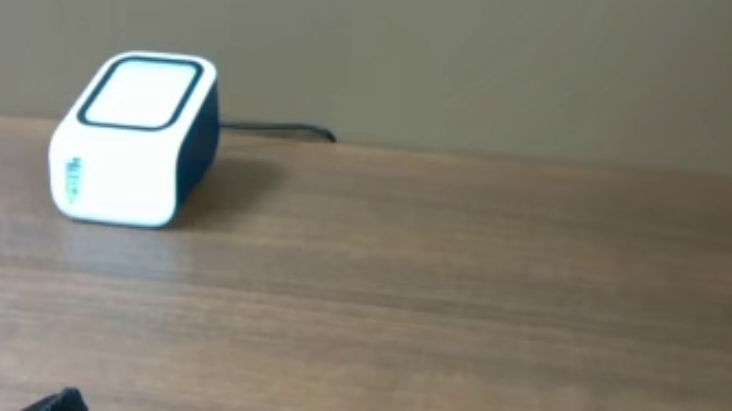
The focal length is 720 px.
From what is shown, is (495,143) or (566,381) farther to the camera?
(495,143)

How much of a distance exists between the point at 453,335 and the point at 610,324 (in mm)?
96

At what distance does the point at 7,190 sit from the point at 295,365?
0.992 feet

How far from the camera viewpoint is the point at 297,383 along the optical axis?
1.234 ft

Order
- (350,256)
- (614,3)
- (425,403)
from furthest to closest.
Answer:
(614,3)
(350,256)
(425,403)

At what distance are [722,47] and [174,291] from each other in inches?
17.90

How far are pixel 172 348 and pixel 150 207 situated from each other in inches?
5.20

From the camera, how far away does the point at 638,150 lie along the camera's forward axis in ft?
1.98

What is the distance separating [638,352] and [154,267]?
0.987 feet

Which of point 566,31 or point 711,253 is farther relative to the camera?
point 566,31

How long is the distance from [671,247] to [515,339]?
170 mm

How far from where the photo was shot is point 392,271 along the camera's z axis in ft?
1.53

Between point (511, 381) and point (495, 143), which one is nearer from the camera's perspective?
point (511, 381)

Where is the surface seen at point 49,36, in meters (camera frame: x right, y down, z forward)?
(-0.275, -0.149, 0.646)

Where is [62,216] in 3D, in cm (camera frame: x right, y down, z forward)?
(-21.2, 0.7, 52.6)

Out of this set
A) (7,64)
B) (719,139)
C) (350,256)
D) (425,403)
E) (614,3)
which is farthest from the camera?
(7,64)

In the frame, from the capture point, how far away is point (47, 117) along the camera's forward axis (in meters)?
0.69

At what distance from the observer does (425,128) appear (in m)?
0.63

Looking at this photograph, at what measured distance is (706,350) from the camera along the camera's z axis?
15.69 inches

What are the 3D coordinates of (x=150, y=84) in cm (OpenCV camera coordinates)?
(-15.6, -8.9, 53.6)

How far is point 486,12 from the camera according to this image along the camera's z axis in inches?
22.40

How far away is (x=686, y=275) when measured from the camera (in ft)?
1.52

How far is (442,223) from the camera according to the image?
52.4 centimetres
